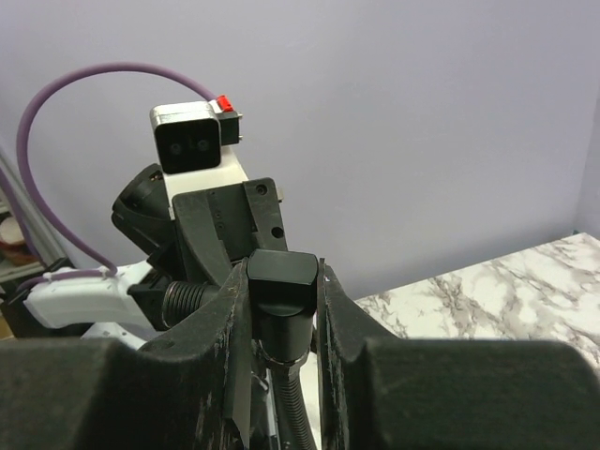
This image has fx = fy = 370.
Operator: Is the surface at 543,78 farther from the camera than the surface at 487,379, or is it the other way around?
Robot: the surface at 543,78
Operator: Is the surface at 324,104 located more distant from the camera compared to the surface at 386,260?
Robot: no
Operator: Estimate the distance between the camera and the surface at 530,24.
Robot: 613 millimeters
Operator: What depth would a depth sensor at the camera report for the surface at 396,176?
Robot: 702 millimeters
Operator: Please report the distance between the lens and the surface at 329,216.
Robot: 716 millimeters
Operator: Tell me the distance between the surface at 530,24 and the surface at 543,78.
Robot: 102 millimeters
